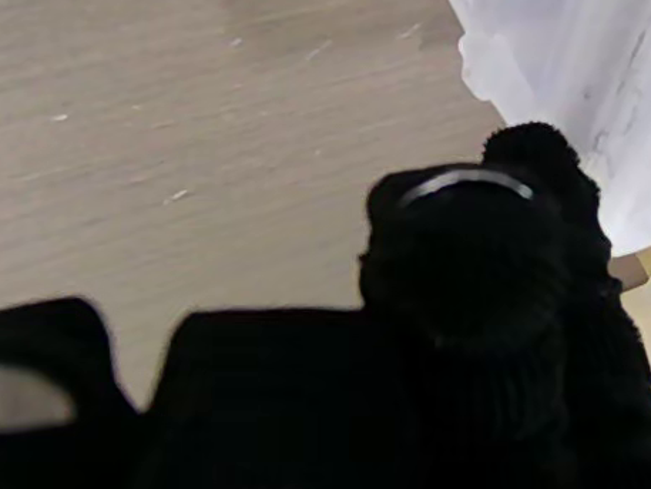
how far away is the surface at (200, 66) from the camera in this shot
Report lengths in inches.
7.4 inches
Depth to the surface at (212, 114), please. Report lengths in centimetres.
20.6 centimetres
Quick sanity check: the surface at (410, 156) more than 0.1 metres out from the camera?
yes
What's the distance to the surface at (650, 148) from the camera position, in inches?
5.0 inches
